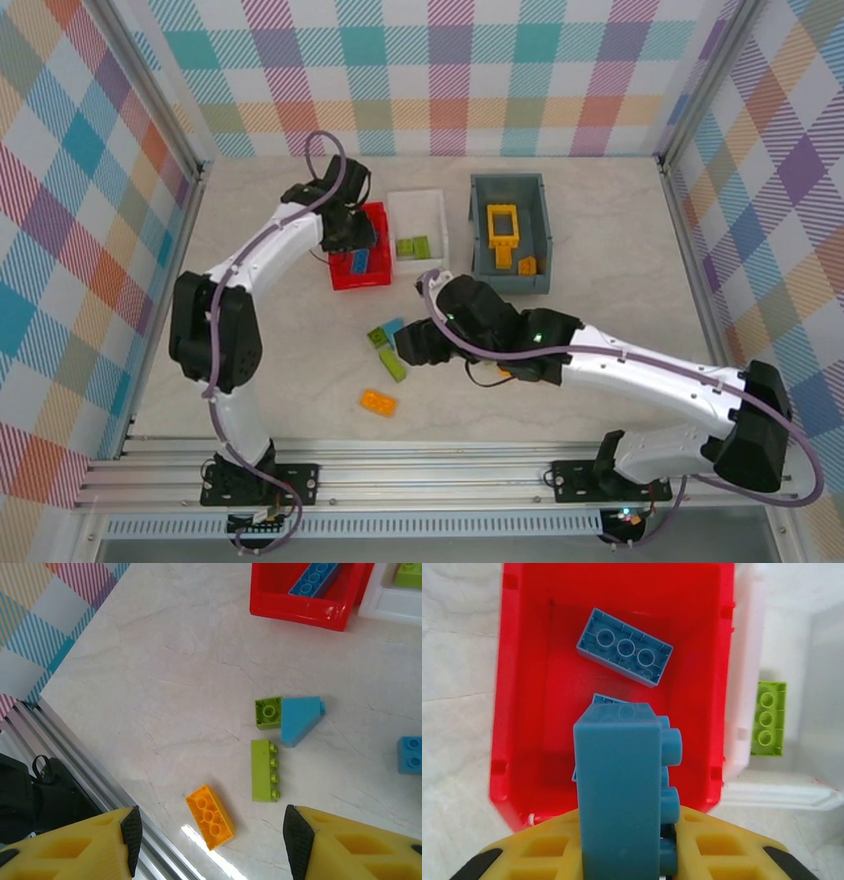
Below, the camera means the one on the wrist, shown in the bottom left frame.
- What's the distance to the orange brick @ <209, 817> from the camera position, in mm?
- About 289 mm.
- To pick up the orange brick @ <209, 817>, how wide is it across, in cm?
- About 3.7 cm, judging by the image.
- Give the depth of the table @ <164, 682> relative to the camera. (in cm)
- Close to 39.8 cm.
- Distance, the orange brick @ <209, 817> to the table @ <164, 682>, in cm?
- Approximately 21.0 cm.
